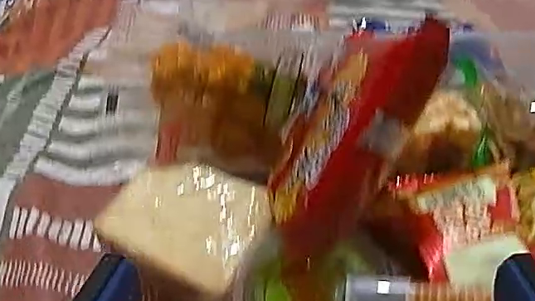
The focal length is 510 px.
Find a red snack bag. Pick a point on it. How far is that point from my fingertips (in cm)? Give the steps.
Where the fingertips would meet: at (318, 256), depth ≈ 13.1 cm
Red snack bag: at (339, 152), depth ≈ 14.9 cm
Ahead = object depth − fingertip depth = 14.9 − 13.1 = 1.8 cm
Right of the fingertips ≈ 0.6 cm
Down from the fingertips ≈ -2.7 cm
Total distance = √(ahead² + right² + down²) = √(1.8² + 0.6² + (-2.7)²) = 3.3 cm
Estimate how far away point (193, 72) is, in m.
0.218
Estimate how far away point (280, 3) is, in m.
0.446
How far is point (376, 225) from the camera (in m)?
0.194
